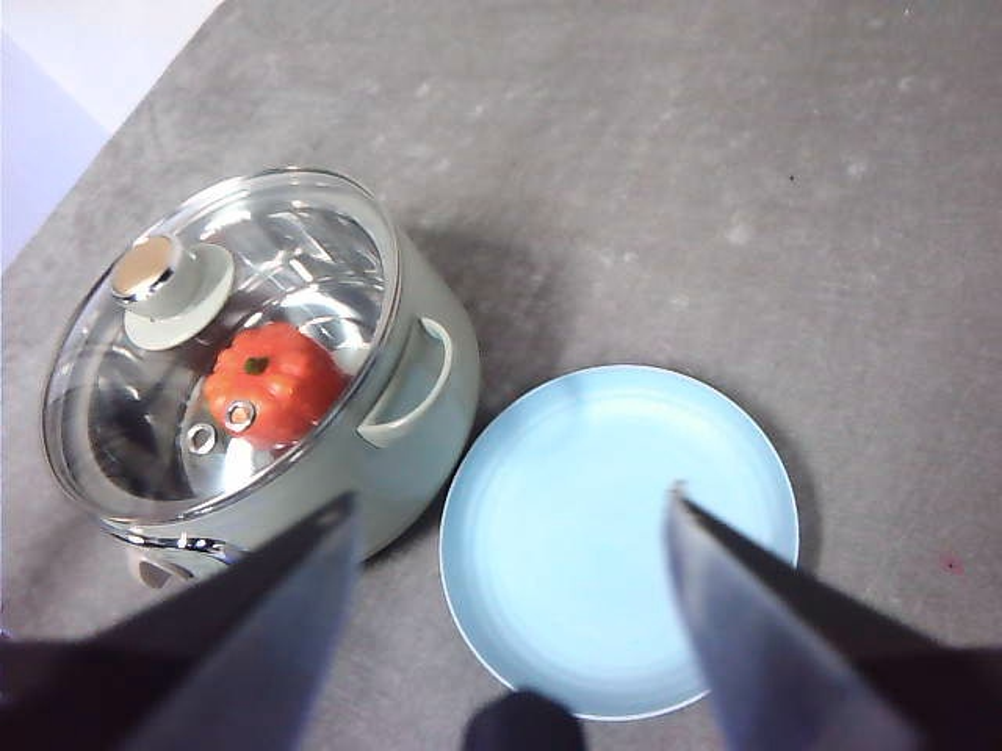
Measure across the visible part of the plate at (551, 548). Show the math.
Actual span: about 19.8 cm
Edges: (507, 685), (713, 390)
Span in the image = sqrt((713 - 507)^2 + (685 - 390)^2) = 360 px
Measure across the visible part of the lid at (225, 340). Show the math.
Actual span: about 23.5 cm
Edges: (71, 495), (371, 195)
Span in the image = sqrt((371 - 71)^2 + (495 - 195)^2) = 424 px
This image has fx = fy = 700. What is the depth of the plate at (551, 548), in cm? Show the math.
Depth = focal length * actual span / span in the image = 700 * 19.8 / 360 = 38.5 cm
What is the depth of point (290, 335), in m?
0.437
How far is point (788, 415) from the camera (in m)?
0.409
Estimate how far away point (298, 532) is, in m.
0.107
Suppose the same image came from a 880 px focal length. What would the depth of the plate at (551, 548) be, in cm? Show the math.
Depth = focal length * actual span / span in the image = 880 * 19.8 / 360 = 48.4 cm
